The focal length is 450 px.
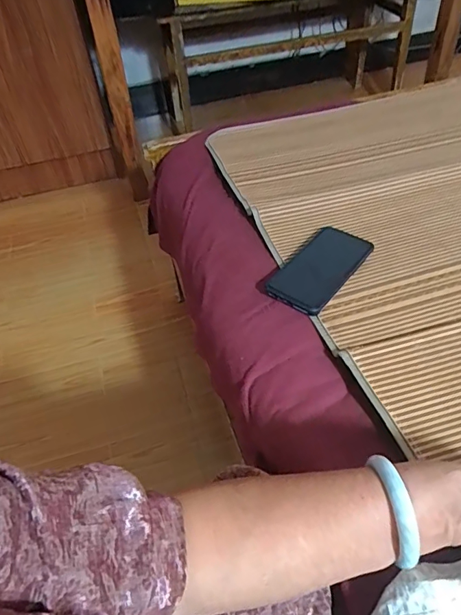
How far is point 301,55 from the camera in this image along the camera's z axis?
6.608ft

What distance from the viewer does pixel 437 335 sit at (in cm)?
52.6

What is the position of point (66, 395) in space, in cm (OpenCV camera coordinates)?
(-38.5, 20.6, 105.6)

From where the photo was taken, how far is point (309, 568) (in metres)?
0.302

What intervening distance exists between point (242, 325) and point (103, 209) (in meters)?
1.190

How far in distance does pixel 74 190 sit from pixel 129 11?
64.1 cm

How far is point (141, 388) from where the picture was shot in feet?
3.414

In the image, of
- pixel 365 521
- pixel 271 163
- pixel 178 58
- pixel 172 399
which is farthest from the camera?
pixel 178 58

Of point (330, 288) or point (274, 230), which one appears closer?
point (330, 288)

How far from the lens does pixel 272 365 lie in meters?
0.516

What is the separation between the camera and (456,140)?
807mm

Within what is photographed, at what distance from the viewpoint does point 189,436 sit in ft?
3.231

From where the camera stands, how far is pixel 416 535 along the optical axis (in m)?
0.293

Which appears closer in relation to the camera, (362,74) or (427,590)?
(427,590)

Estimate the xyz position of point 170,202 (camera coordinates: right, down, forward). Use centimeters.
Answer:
(-11.2, -19.5, 83.7)

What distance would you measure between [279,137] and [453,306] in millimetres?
477

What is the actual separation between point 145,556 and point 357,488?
149mm

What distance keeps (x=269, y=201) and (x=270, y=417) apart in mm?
370

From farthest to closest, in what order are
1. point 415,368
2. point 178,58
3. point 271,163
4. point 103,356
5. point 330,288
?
point 178,58
point 103,356
point 271,163
point 330,288
point 415,368

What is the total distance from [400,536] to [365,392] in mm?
189

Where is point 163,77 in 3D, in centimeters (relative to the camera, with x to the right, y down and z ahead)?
(-30.7, -105.5, 206.1)

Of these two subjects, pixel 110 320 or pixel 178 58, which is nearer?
pixel 110 320

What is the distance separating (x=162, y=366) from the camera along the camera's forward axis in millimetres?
1066
